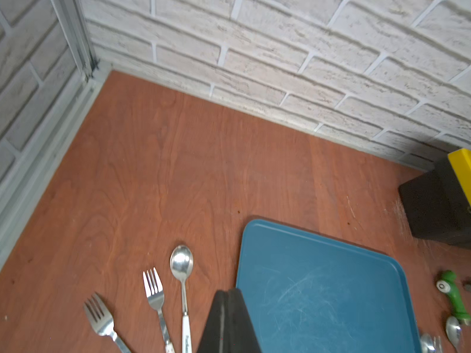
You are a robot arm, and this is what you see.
Is a rightward move in the image the correct choice for getting from the spoon @ (x=180, y=259) to the fork @ (x=100, y=317)? Answer: no
If I stand where the camera is, which way do I move my hand to go from the spoon @ (x=180, y=259) to the fork @ (x=100, y=317), left or right? Answer: left
